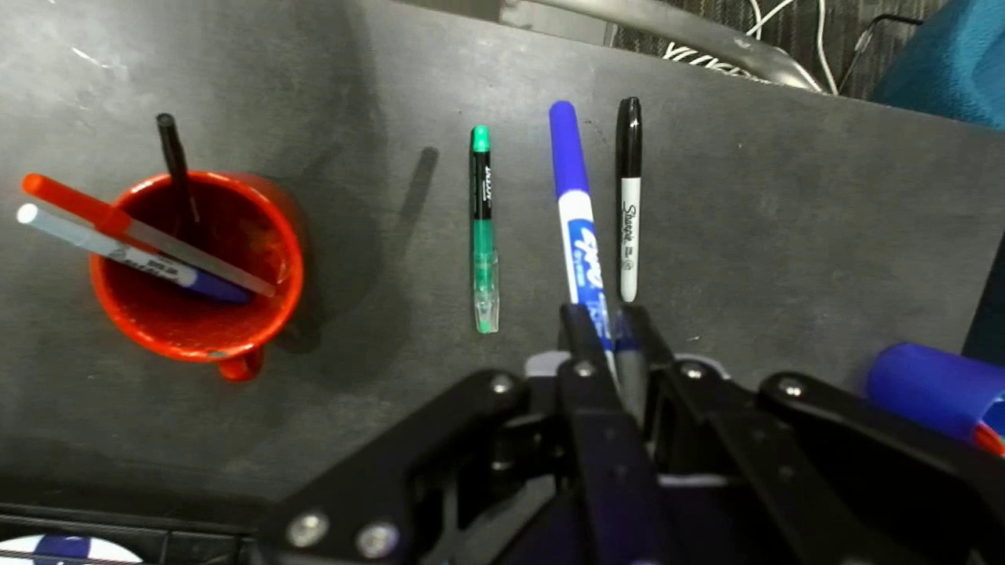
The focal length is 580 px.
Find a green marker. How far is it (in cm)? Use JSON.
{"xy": [483, 249], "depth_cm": 36.5}
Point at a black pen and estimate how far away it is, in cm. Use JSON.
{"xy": [630, 112], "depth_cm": 36.6}
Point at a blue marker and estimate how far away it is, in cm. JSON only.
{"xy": [591, 295], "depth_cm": 16.7}
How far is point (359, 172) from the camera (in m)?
0.349
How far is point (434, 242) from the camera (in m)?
0.368
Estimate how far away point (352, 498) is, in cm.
8.7
